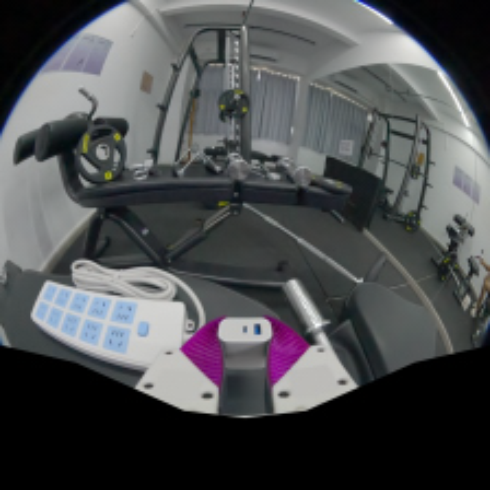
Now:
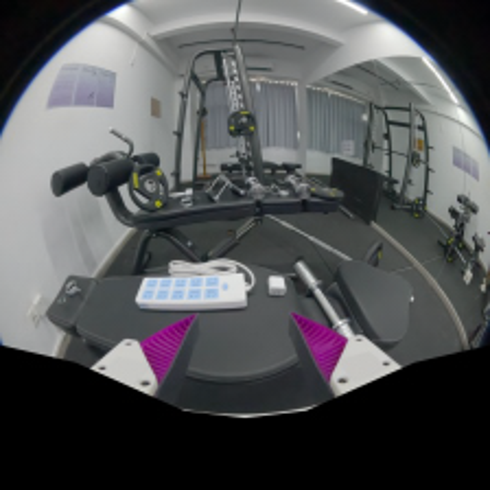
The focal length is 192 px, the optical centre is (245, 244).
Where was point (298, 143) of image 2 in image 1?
[291, 138]
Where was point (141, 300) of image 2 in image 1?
[34, 317]
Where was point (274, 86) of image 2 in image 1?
[275, 78]
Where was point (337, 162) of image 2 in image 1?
[333, 162]
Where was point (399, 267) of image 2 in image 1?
[392, 284]
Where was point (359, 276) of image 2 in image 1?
[384, 312]
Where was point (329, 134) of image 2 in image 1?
[325, 134]
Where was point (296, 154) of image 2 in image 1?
[288, 149]
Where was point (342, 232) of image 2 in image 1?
[331, 237]
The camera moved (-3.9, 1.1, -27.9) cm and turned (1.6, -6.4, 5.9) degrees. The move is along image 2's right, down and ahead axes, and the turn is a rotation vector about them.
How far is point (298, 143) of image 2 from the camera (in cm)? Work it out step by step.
In image 1: (291, 138)
Lens distortion: too large to triangulate
Depth by eye ≈ 406.7 cm
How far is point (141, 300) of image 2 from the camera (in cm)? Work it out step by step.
In image 1: (34, 317)
Lens distortion: too large to triangulate
Depth by eye ≈ 43.0 cm
